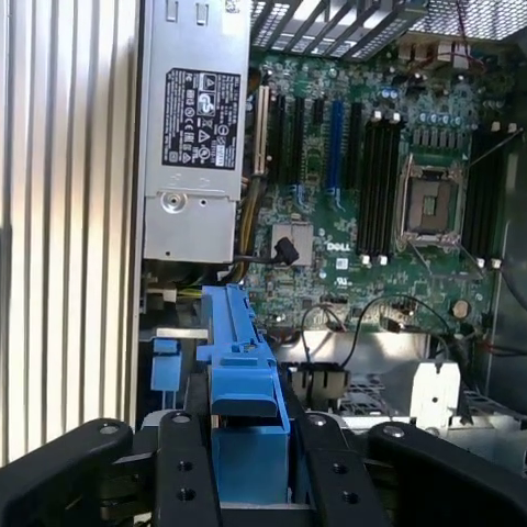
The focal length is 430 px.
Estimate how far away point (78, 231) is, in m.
0.458
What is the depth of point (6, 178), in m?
0.442
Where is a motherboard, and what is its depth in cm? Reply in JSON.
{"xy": [384, 205], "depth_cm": 46.8}
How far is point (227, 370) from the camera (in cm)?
12.2
